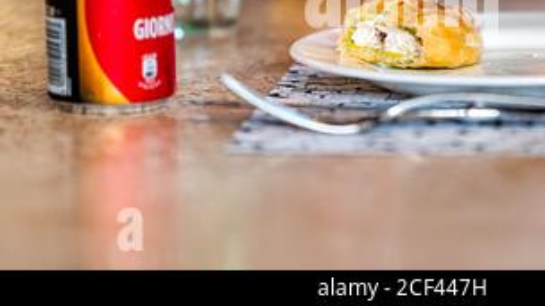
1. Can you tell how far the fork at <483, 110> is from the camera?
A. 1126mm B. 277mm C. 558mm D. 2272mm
A.
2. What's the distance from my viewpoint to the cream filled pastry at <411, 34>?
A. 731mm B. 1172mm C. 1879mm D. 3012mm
B.
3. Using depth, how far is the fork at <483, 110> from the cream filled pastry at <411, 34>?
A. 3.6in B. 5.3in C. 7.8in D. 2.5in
D.
